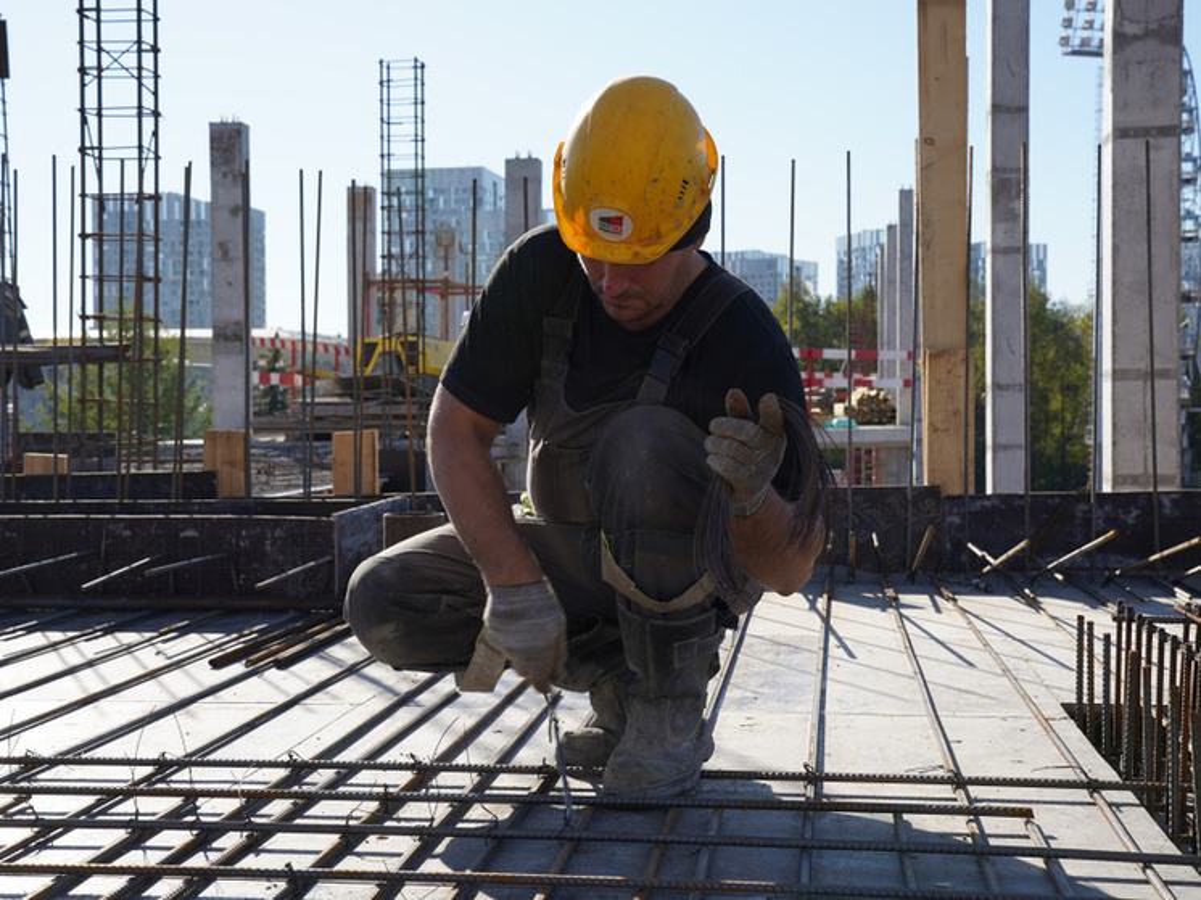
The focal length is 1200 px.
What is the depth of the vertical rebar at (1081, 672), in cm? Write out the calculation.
Edge pixels: (1080, 614), (1080, 729)
Actual size ≈ 36.0 cm
Size in the image = 729 − 614 = 115 px
Distance = focal length × actual size ÷ size in the image = 1200 × 36.0 ÷ 115 = 375.7 cm
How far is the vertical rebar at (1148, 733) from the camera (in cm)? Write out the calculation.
Edge pixels: (1143, 665), (1149, 801)
Actual size ≈ 35.9 cm
Size in the image = √((1149 − 1143)² + (801 − 665)²) = 136 px
Distance = focal length × actual size ÷ size in the image = 1200 × 35.9 ÷ 136 = 316.8 cm
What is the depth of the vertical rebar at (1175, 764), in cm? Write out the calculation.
Edge pixels: (1173, 686), (1176, 843)
Actual size ≈ 34.8 cm
Size in the image = √((1176 − 1173)² + (843 − 686)²) = 157 px
Distance = focal length × actual size ÷ size in the image = 1200 × 34.8 ÷ 157 = 266.0 cm
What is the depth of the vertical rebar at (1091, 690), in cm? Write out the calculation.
Edge pixels: (1086, 621), (1093, 744)
Actual size ≈ 37.5 cm
Size in the image = √((1093 − 1086)² + (744 − 621)²) = 123 px
Distance = focal length × actual size ÷ size in the image = 1200 × 37.5 ÷ 123 = 365.9 cm
